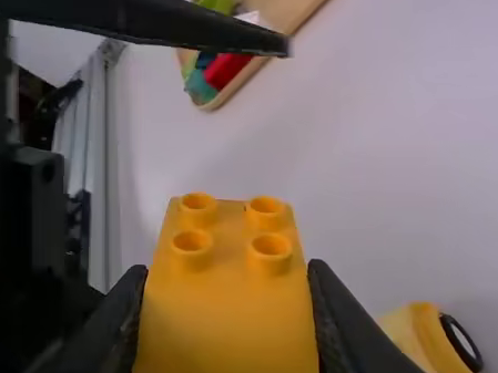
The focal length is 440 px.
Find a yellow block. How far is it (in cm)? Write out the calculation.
Pixel: (227, 322)
Opposite edges: (144, 291), (308, 291)
Size in pixels = 308 - 144 = 164 px
Actual size ≈ 3.0 cm
Distance from the camera = focal length * actual size / size in pixels = 440 * 3.0 / 164 = 8.0 cm
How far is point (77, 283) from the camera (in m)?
0.159
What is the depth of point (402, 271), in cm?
25.4
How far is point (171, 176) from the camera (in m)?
0.487
